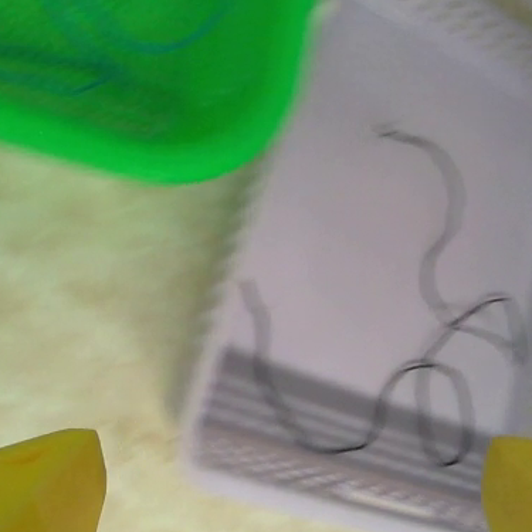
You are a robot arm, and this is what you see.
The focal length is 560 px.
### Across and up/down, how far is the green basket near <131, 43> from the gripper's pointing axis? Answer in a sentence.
Shift 9.3 centimeters to the left and 4.2 centimeters up.

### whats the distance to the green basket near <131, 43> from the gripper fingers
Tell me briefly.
Looks like 28.7 centimeters.

